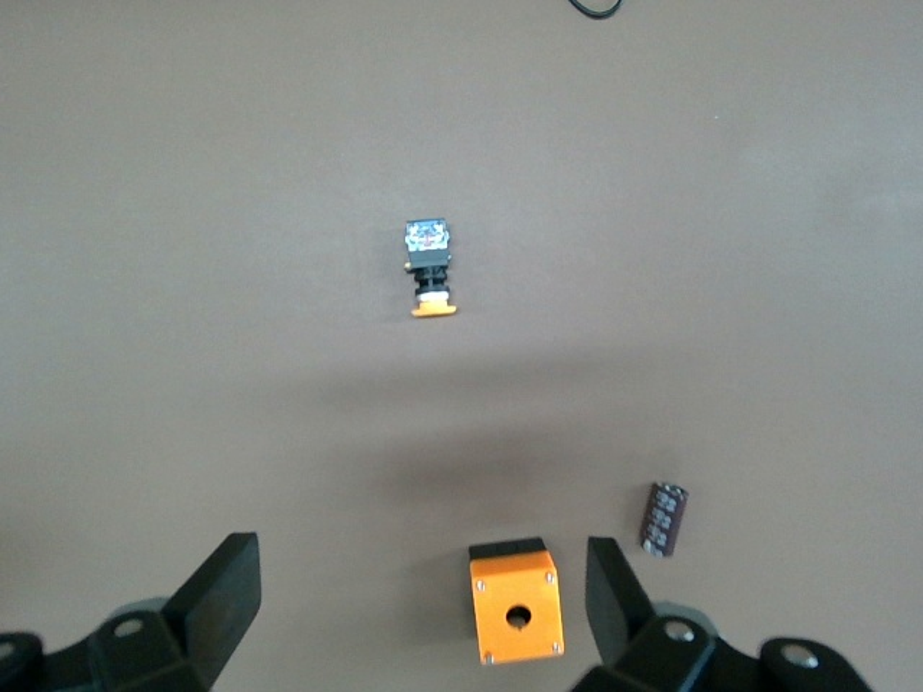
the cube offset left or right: 5.6 cm right.
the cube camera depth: 46.7 cm.
